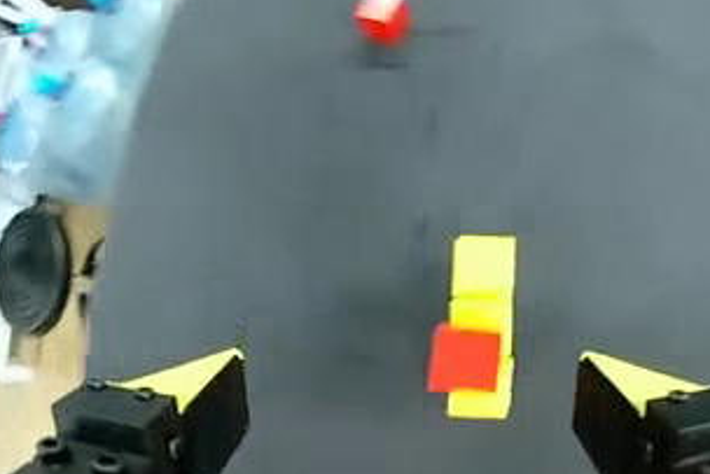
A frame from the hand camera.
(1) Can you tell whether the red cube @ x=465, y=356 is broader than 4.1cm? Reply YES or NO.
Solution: NO
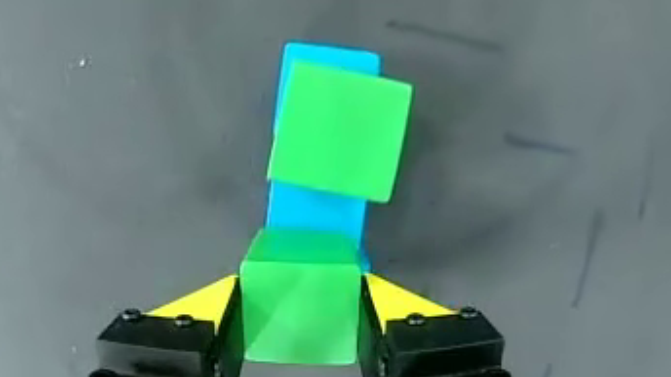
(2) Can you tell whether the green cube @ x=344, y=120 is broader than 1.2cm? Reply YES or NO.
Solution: YES
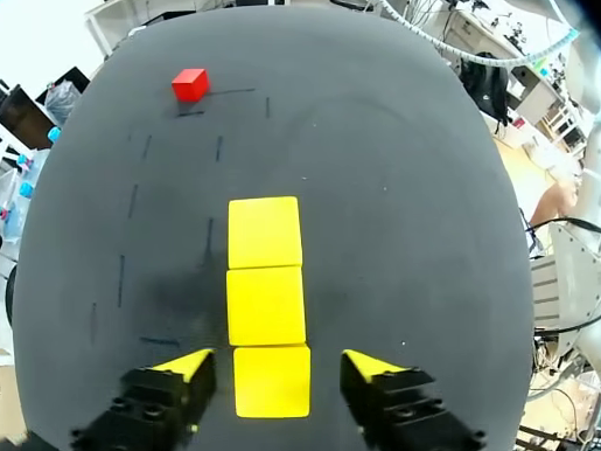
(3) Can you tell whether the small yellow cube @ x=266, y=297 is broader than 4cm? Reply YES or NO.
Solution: NO
